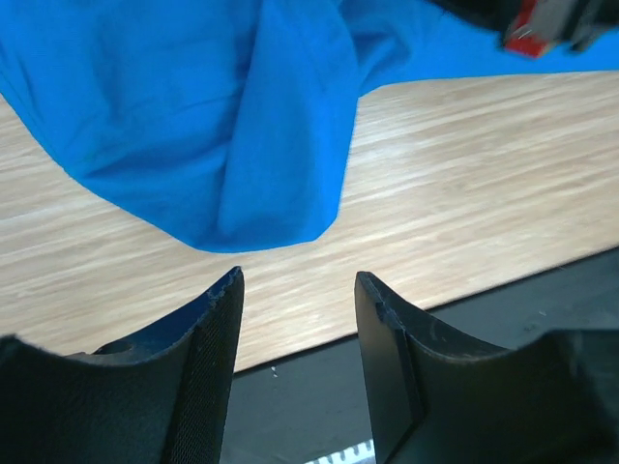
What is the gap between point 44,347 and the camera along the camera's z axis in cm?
21.7

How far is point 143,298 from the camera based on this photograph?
0.220m

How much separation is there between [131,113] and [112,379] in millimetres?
163

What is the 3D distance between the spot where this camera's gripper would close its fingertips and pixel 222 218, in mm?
72

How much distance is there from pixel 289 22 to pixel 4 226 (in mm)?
173

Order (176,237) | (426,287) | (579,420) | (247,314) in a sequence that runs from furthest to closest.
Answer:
(426,287), (247,314), (176,237), (579,420)

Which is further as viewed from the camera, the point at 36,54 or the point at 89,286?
the point at 89,286

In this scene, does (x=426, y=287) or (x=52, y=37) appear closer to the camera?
(x=52, y=37)

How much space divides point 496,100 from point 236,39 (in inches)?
6.06

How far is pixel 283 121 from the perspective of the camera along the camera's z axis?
0.187 m

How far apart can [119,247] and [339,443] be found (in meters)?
0.224

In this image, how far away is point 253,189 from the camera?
7.79 inches

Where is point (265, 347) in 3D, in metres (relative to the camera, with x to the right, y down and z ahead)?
(-0.030, 0.076, 0.254)

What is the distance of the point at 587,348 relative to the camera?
3.4 centimetres

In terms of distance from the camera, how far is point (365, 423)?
298mm

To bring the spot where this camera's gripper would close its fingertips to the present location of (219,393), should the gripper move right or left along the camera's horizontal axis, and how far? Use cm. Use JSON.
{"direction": "left", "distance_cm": 2.1}

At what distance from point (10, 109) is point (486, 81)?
0.805 feet

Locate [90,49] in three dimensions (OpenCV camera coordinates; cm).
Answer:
(-9.6, -8.1, 16.5)

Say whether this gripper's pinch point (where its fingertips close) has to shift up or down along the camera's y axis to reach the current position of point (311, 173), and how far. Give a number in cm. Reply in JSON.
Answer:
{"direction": "up", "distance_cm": 4.9}

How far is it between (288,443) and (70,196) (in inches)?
8.99

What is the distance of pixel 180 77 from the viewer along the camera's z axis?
0.583 feet

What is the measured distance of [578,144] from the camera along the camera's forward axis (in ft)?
0.824

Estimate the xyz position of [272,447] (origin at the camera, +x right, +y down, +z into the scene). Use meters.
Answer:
(-0.029, 0.161, 0.284)

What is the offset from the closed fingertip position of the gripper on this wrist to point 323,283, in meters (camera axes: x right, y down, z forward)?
(0.012, 0.014, 0.096)

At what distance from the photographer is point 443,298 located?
0.901 ft

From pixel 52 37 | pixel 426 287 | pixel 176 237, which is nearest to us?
pixel 52 37

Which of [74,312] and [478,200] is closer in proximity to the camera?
[74,312]
